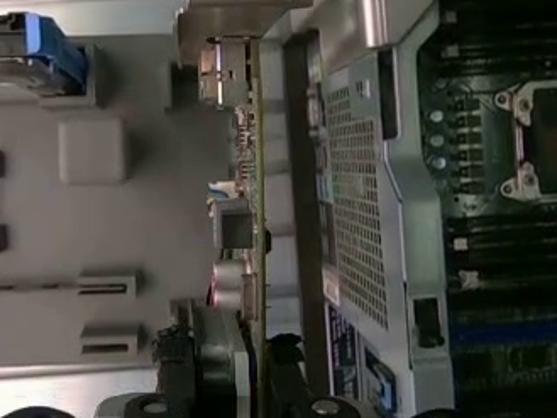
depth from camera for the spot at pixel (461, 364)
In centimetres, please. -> 44.1 centimetres
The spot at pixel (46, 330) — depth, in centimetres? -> 41.4 centimetres
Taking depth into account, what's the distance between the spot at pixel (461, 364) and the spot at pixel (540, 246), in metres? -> 0.089 metres
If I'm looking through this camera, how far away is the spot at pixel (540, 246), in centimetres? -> 43.8 centimetres
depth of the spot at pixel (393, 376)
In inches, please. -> 11.8 inches
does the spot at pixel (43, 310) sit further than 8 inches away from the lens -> Yes
